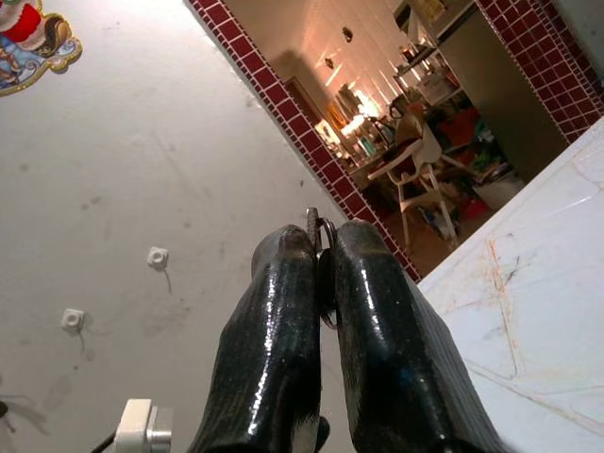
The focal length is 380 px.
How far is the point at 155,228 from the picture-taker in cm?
89.3

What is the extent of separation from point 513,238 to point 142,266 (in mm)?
777

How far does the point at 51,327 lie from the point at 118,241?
9.38 inches

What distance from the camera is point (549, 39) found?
1.149m

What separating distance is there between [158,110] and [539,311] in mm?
889

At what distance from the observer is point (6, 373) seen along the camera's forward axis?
0.831 m

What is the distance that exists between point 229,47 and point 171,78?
163 millimetres

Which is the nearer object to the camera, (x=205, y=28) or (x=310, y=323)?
(x=310, y=323)

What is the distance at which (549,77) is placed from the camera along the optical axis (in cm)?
121.1

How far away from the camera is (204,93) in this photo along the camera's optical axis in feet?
3.057

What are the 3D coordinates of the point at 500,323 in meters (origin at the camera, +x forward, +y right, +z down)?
(0.281, 0.149, 0.077)

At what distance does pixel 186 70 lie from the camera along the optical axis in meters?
0.928

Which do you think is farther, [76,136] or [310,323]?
[76,136]

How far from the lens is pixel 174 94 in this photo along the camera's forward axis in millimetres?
920

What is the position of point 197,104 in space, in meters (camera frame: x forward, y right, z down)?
(0.927, -0.254, -0.286)

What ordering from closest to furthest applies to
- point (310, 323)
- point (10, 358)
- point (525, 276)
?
point (310, 323), point (525, 276), point (10, 358)

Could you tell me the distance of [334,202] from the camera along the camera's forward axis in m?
0.951

